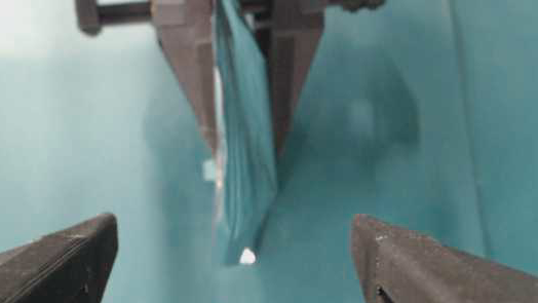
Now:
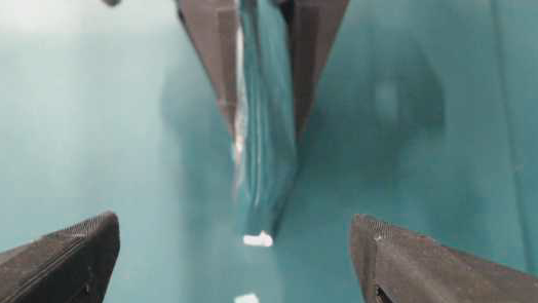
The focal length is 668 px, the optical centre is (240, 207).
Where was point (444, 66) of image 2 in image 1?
[415, 83]
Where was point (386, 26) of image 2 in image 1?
[359, 45]
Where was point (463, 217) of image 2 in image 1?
[437, 230]
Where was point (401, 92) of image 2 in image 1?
[376, 110]
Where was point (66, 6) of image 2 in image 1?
[44, 30]
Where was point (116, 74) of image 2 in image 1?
[96, 97]
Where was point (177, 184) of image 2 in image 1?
[159, 205]
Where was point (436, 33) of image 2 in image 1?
[408, 51]
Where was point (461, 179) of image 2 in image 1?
[434, 193]
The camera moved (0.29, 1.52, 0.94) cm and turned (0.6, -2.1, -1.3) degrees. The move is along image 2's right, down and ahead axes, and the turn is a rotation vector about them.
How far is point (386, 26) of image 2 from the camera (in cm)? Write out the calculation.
Match in image 1: (359, 45)
Lens distortion: small
Without the rotation = (359, 45) rotated by (-0.6, 2.1, 1.3) degrees = (388, 54)
Shift in y = 54 - 26 = 28 px
Pixels from centre = 54 - 207 = -153 px
Depth = (focal length × move down - pixels from centre × move ahead) / shift = (668 × 1.52 - (-153) × 0.94) / 28 = (1015.36 - (-143.82)) / 28 = 1159.18 / 28 = 41.4 cm
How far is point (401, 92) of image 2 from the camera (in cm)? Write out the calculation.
Match in image 1: (376, 110)
Lens distortion: small
Without the rotation = (376, 110) rotated by (-0.6, 2.1, 1.3) degrees = (404, 120)
Shift in y = 120 - 92 = 28 px
Pixels from centre = 120 - 207 = -87 px
Depth = (focal length × move down - pixels from centre × move ahead) / shift = (668 × 1.52 - (-87) × 0.94) / 28 = (1015.36 - (-81.78)) / 28 = 1097.14 / 28 = 39.2 cm
